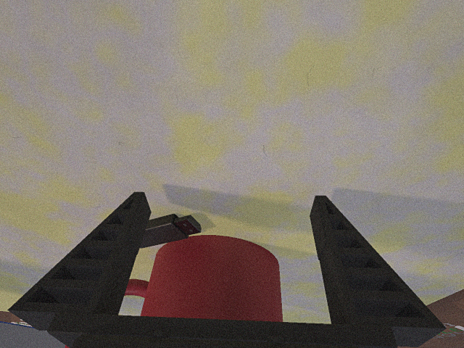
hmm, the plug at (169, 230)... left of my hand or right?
Left.
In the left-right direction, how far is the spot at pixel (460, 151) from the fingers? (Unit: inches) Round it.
Right: 4 inches.
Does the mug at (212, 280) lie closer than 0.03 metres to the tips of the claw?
No.
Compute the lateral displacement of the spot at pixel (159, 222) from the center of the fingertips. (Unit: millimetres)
Left: 39 millimetres.
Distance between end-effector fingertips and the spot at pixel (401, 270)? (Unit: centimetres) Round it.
Approx. 14 centimetres.
